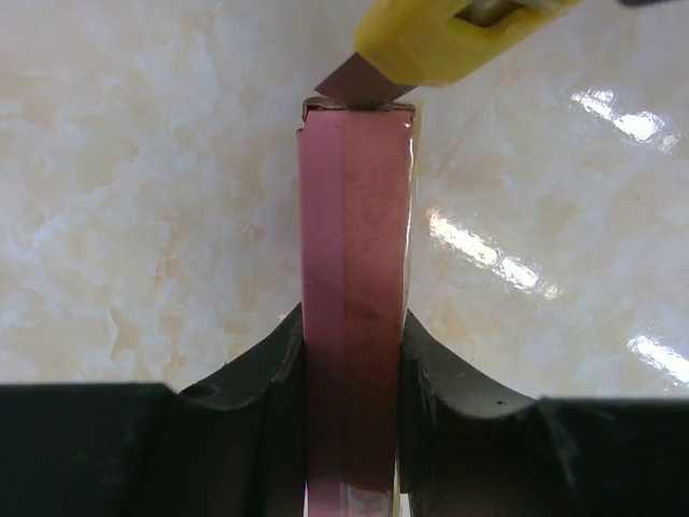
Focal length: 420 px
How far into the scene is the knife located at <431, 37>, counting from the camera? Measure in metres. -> Maybe 0.061 m.
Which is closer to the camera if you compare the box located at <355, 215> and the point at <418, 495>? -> The point at <418, 495> is in front.
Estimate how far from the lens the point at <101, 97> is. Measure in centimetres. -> Depth: 17.2 cm.
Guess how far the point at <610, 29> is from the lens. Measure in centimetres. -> Estimated at 15.2 cm.
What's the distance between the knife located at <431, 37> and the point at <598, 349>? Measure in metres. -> Around 0.174 m, point to point.
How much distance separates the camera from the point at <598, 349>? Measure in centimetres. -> 18.5 cm from the camera.
